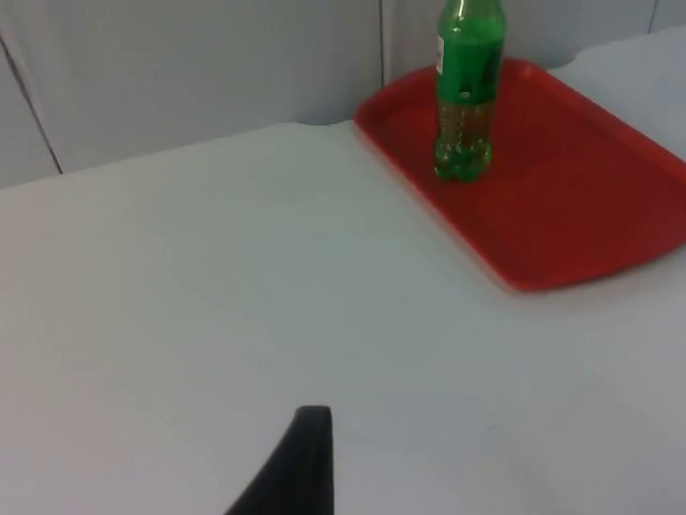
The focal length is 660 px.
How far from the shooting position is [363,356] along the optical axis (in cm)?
54.1

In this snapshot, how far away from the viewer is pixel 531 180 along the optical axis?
0.693 m

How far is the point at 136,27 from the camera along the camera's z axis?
2.224ft

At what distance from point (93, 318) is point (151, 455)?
161 millimetres

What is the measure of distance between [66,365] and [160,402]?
9.6 centimetres

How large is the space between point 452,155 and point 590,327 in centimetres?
23.2

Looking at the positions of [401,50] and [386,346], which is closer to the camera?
[386,346]

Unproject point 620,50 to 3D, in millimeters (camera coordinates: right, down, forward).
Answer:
(368, -294, 895)

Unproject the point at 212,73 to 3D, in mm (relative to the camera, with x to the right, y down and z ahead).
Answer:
(-150, -218, 738)

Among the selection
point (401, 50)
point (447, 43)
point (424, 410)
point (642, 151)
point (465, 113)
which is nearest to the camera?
point (424, 410)

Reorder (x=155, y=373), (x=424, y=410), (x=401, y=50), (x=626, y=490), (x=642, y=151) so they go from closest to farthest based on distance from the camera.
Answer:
(x=626, y=490) → (x=424, y=410) → (x=155, y=373) → (x=642, y=151) → (x=401, y=50)

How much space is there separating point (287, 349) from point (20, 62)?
1.320 feet

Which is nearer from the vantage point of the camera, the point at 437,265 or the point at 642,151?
the point at 437,265

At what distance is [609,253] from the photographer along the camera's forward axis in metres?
0.607

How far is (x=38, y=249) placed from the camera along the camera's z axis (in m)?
0.661

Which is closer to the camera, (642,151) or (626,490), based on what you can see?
(626,490)

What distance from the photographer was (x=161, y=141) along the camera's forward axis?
76.7cm

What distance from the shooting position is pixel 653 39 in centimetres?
91.3

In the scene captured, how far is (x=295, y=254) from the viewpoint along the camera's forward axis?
0.634m

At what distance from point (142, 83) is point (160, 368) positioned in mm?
338

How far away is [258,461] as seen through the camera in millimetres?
478

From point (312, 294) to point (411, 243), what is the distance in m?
0.114

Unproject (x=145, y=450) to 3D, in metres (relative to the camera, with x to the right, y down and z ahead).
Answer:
(-0.149, 0.134, 0.490)
